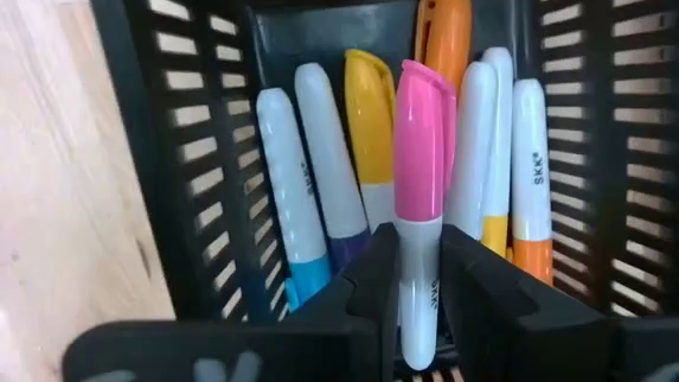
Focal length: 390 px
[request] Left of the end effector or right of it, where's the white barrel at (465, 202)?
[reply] Right
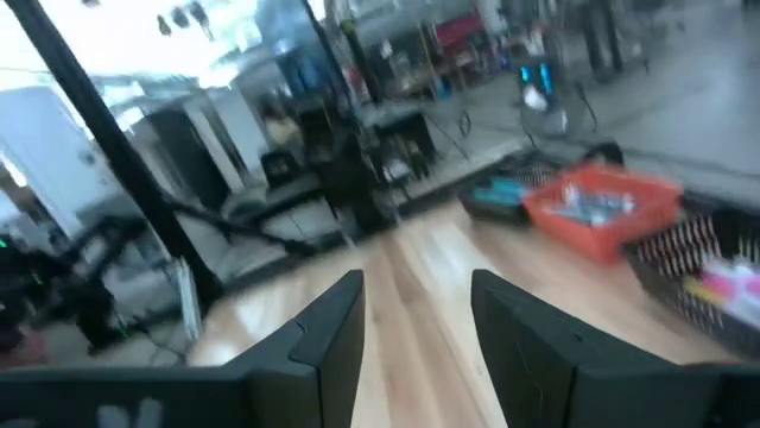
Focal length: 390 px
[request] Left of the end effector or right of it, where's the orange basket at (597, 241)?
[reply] Right
